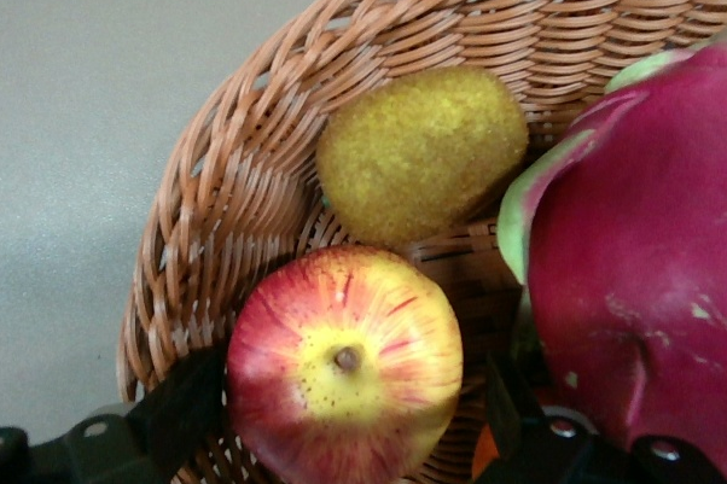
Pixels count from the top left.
How far should the hand move laterally to line up with the yellow-green fruit at pixel <429, 147>?
[A] 23mm to the right
[B] 23mm to the left
A
how to center the jaws on the apple at pixel <345, 356>? left or right, up or down, how much
[A] 0mm to the left and 21mm down
[B] 0mm to the left and 21mm up
B
What two moves in the plane perpendicular to the gripper's axis would put the TCP in line with the dragon fruit at pixel <633, 227>?
[A] 66mm to the left and 62mm down
[B] 66mm to the left and 62mm up
[C] 66mm to the right and 62mm up
[D] 66mm to the right and 62mm down
C
what correction lines the end effector up with the woven basket at pixel <552, 10>? horizontal and vertical
[A] 64mm to the left and 124mm down
[B] 64mm to the right and 124mm up
[C] 64mm to the right and 124mm down
[D] 64mm to the left and 124mm up
B
